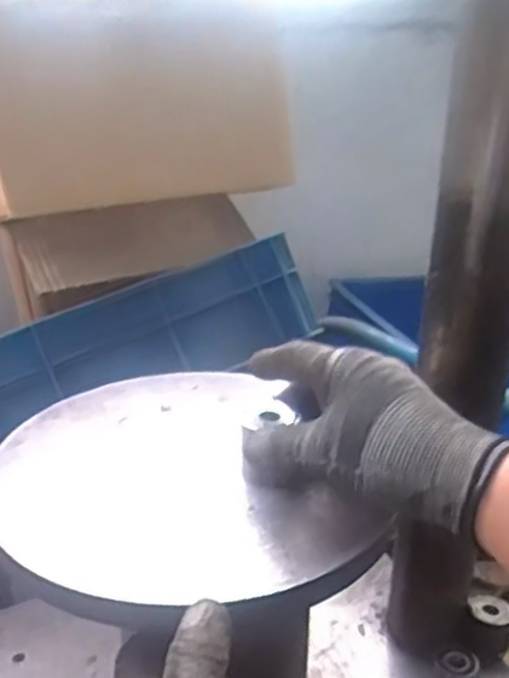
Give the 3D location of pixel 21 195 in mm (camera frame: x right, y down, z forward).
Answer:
(-210, -129, 694)

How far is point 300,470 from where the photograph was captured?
408 mm

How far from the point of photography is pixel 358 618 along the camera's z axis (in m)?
0.63

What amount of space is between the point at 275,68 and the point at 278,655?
1.739 feet

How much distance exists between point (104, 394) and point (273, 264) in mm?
265

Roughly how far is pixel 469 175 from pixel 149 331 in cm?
36.3

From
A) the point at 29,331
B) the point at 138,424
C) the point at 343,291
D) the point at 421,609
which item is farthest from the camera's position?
the point at 343,291

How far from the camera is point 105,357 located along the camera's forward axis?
715mm

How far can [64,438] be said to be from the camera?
511mm

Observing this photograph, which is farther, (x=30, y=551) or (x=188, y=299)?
(x=188, y=299)

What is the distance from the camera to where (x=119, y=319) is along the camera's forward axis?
28.33 inches

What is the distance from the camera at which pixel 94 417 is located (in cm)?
53.4

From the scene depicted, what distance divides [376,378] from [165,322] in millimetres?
359

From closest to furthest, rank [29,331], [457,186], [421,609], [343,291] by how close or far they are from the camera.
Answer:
[457,186] → [421,609] → [29,331] → [343,291]

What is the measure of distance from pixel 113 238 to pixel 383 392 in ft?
1.45

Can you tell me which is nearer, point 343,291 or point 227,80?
point 227,80

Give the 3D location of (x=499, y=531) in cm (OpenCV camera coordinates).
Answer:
(11.6, 9.1, 35.0)

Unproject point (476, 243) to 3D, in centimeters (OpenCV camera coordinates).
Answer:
(13.8, -5.9, 47.2)

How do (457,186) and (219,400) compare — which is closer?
(457,186)

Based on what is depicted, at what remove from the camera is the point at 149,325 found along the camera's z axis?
727 mm

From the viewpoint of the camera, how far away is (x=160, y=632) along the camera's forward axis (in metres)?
0.37

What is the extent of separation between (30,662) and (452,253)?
44.6 centimetres

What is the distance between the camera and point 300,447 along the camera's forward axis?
407mm
